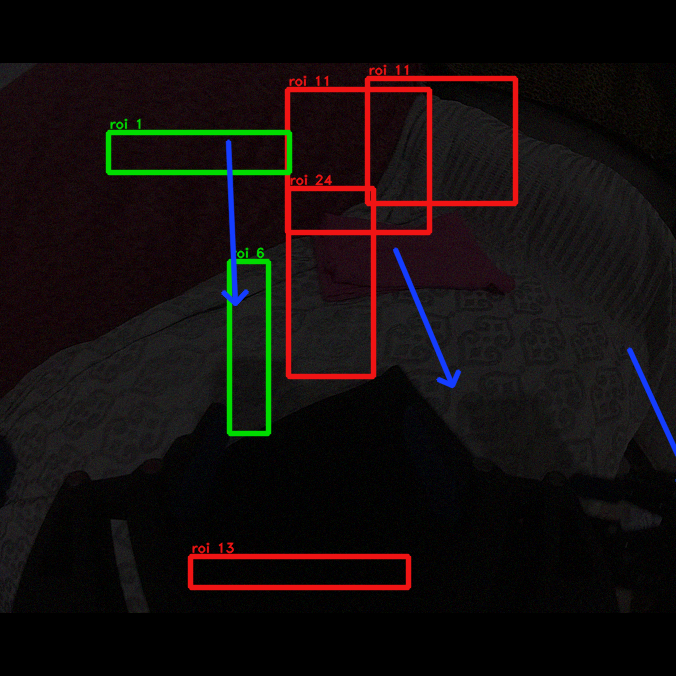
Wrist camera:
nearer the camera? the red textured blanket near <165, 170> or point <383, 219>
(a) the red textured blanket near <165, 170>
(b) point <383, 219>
(a)
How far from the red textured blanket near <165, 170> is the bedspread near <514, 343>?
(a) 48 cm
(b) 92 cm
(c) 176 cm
(a)
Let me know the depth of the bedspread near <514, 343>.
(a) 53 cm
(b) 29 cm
(b)
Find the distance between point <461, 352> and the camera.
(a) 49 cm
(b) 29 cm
(b)
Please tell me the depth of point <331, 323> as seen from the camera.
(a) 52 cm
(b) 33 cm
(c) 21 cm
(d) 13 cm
(b)
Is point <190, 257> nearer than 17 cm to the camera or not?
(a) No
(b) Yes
(a)
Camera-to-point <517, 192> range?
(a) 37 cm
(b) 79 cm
(a)
